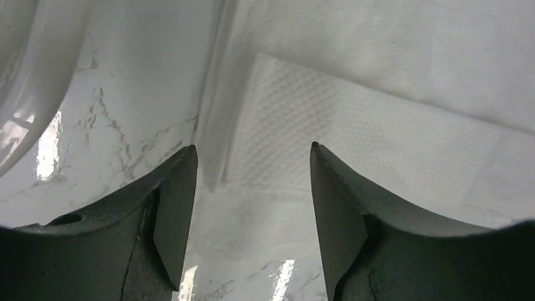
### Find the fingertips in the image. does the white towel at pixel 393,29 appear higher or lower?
higher

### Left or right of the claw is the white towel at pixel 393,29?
right

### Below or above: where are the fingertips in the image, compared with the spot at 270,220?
above

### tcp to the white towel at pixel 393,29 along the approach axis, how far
approximately 9.8 cm

